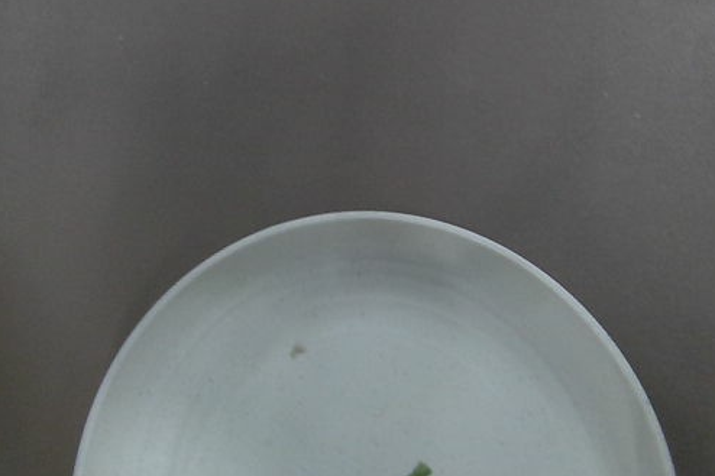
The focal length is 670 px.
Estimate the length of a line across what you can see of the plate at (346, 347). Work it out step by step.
Physical size: about 18.7 cm
Edge pixels: (93, 408), (650, 408)
Apparent size = 650 - 93 = 557 px
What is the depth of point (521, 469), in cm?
23.1
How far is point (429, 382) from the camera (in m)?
0.244
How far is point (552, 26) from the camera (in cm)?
27.1
